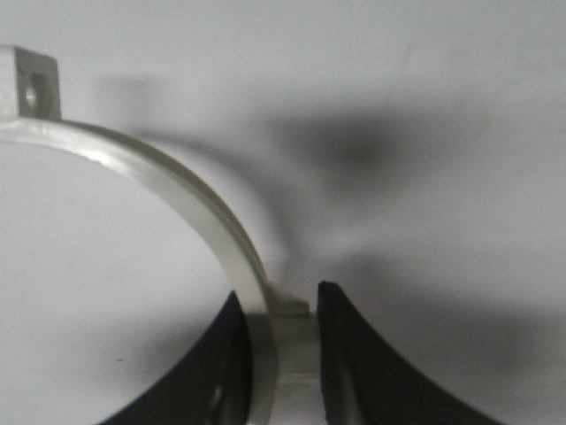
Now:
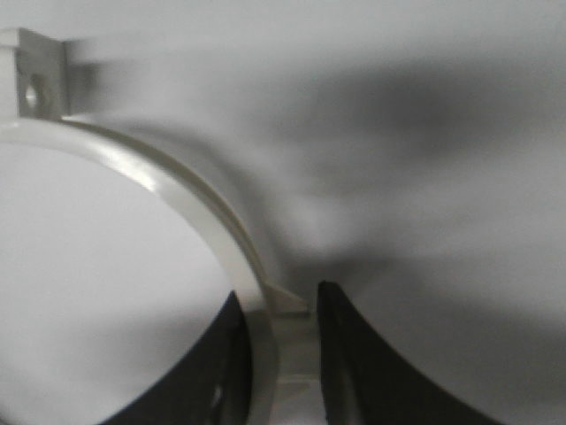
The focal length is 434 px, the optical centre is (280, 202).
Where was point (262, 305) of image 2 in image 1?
moved
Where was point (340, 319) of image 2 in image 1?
on the gripper
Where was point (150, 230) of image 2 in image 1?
[40, 251]
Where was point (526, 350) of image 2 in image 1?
hidden
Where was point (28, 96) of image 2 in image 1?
moved
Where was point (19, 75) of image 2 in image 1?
moved
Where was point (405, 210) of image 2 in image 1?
[261, 243]
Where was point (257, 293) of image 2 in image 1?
moved
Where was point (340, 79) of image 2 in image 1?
[211, 134]
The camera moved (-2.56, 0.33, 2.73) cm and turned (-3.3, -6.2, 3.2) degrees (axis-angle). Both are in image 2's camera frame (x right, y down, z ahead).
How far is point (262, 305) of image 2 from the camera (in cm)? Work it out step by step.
In image 1: it moved, so can't triangulate
Depth by eye ≈ 10.1 cm
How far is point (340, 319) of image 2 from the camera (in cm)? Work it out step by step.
In image 1: it moves with the camera, so can't triangulate
Depth by eye ≈ 9.3 cm
